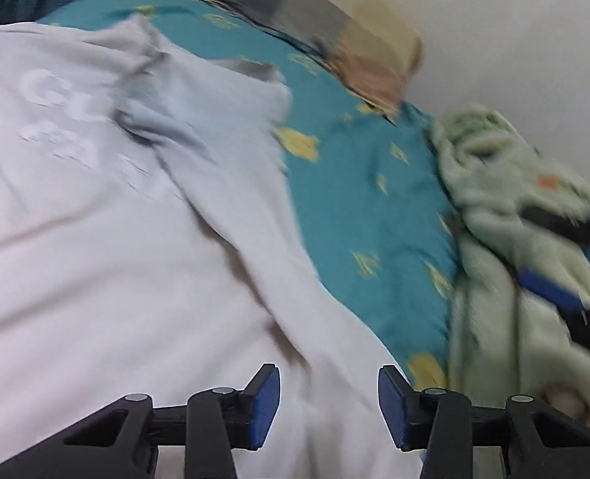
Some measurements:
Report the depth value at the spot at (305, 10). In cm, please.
82.0

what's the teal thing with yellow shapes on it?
it looks like a patterned piece of fabric, maybe a bedsheet.

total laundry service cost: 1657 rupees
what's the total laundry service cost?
1657 rupees

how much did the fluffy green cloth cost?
can't tell from the photo.

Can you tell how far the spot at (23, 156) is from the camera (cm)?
25.6

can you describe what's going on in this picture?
a gripper with two dark fingers is hovering over a pale, rumpled garment with faint lettering on it. it's lying on teal fabric with yellow shapes, with a checked cloth at the top and a fluffy light green cloth on the right.

